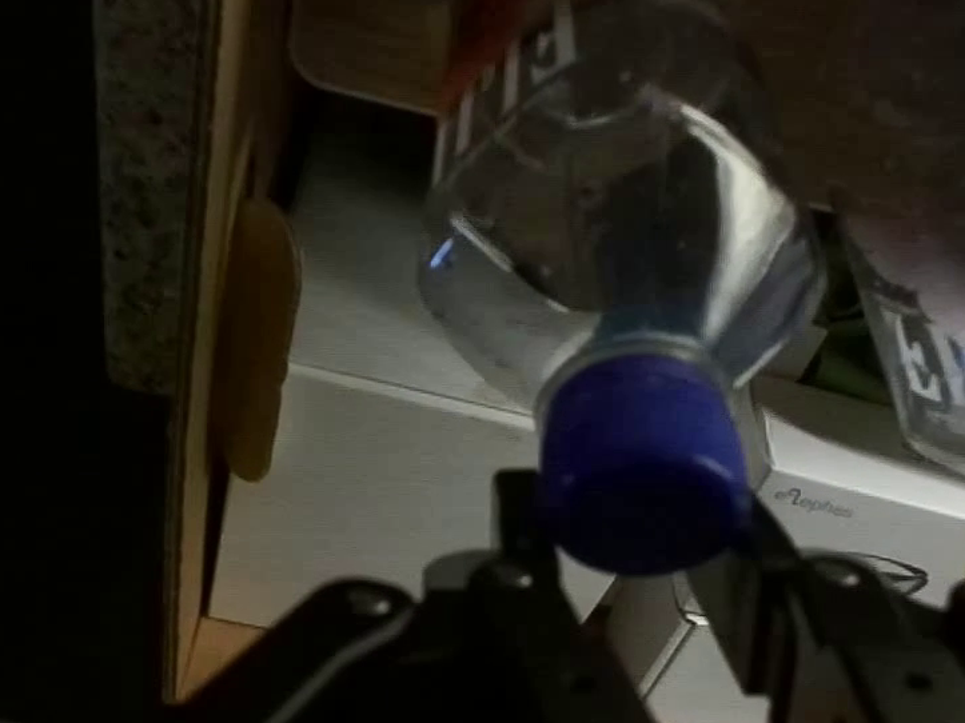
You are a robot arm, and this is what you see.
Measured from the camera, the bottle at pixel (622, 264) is 18.1 centimetres away.
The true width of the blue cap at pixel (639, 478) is 3.2 centimetres.
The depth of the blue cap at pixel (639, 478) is 15.0 centimetres.
